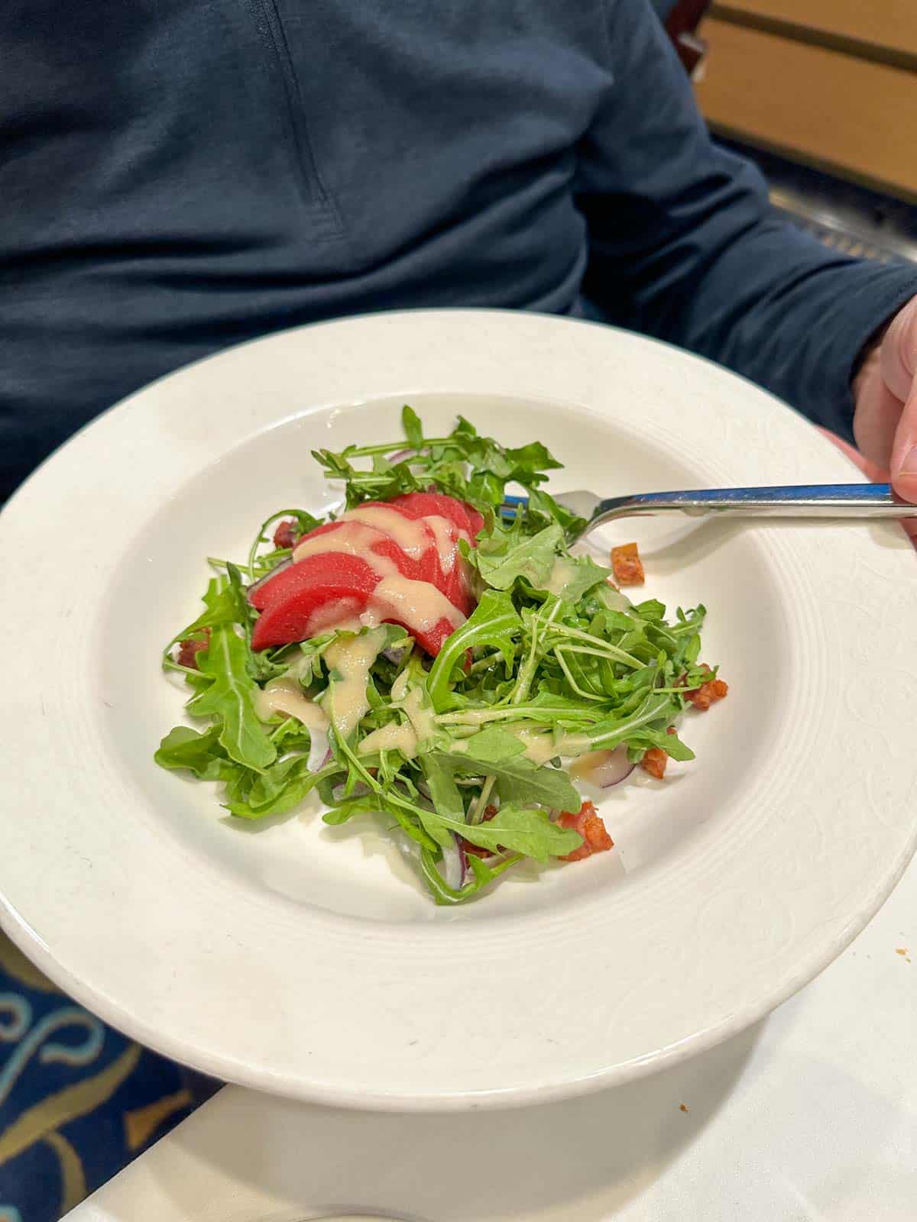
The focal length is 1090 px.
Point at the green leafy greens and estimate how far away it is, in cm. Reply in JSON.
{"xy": [454, 700], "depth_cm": 30.3}
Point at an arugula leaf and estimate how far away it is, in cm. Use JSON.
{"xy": [511, 771], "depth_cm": 28.9}
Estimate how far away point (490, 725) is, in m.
0.30
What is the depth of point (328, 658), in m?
0.32
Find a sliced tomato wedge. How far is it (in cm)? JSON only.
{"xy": [360, 578], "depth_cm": 31.9}
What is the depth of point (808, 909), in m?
0.25
